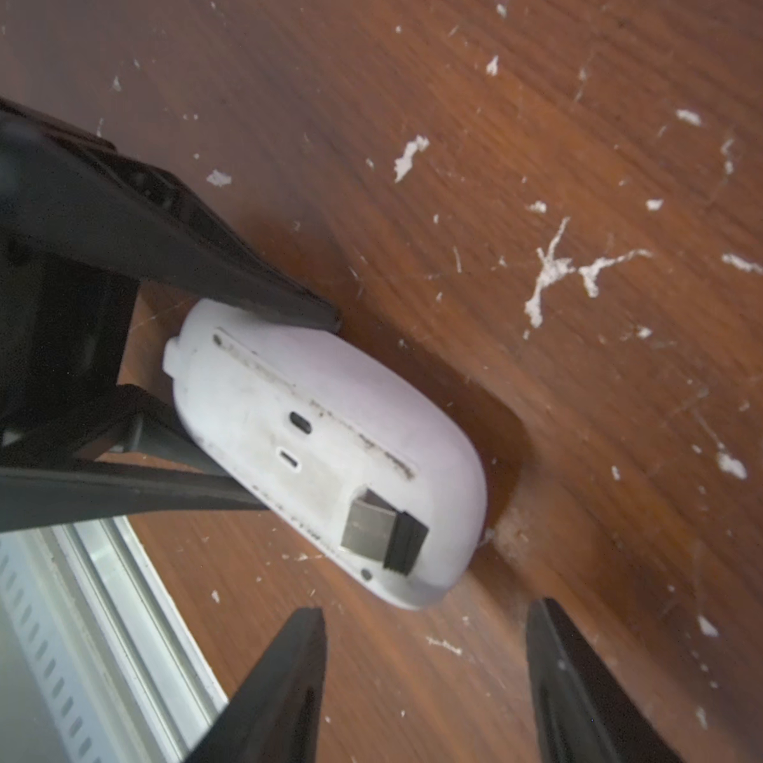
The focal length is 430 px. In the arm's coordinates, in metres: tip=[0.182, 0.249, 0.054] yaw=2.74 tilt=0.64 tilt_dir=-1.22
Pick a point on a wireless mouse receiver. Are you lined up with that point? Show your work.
Wireless mouse receiver: at (381, 529)
Going straight down, the gripper lands at: (442, 592)
Gap right in the picture ~ -0.011 m
Gap up in the picture ~ 0.017 m
Picture right, in the arm's axes = (cos(yaw), sin(yaw)) = (cos(2.74), sin(2.74)) = (-0.920, 0.391)
Picture up, in the arm's axes = (-sin(yaw), cos(yaw)) = (-0.391, -0.920)
Move = gap right * picture right + gap up * picture up = -0.011 * (-0.920, 0.391) + 0.017 * (-0.391, -0.920) = (0.003, -0.020) m
New position = tip + move = (0.182, 0.249) + (0.003, -0.020) = (0.185, 0.229) m
Distance to move = sqrt(0.003**2 + (-0.020)**2) = 0.02022 m
Lined up (within 0.02 m)? 0.02022 >= 0.02, so no
